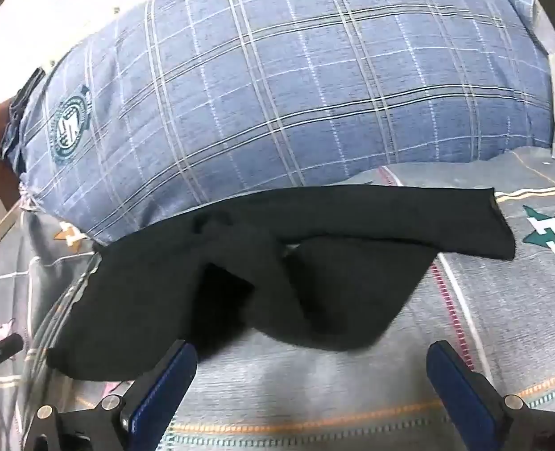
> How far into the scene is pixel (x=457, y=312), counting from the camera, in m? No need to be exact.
around 0.15 m
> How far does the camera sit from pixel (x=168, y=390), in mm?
around 82 mm
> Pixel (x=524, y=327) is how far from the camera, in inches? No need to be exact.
around 5 in
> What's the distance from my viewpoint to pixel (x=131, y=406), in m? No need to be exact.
around 0.06 m
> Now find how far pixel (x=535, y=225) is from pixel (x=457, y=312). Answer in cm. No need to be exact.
around 15 cm
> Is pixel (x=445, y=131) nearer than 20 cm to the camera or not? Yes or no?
no
